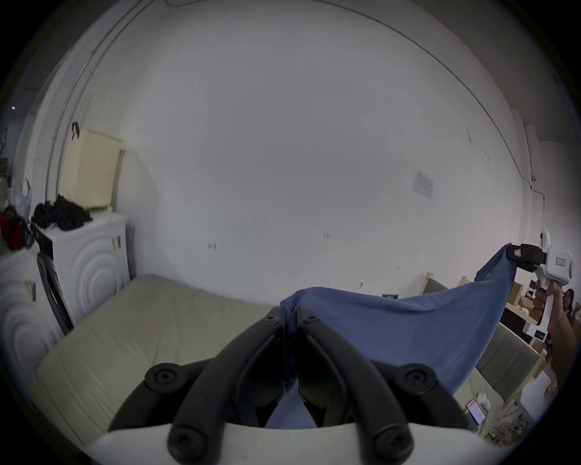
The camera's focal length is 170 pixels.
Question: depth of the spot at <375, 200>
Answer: 968 mm

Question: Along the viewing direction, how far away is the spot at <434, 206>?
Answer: 1014 mm

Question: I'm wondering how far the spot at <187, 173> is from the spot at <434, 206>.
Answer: 1714 mm

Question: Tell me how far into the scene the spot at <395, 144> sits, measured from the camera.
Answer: 905 mm

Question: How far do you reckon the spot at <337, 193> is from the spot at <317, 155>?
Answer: 244 mm

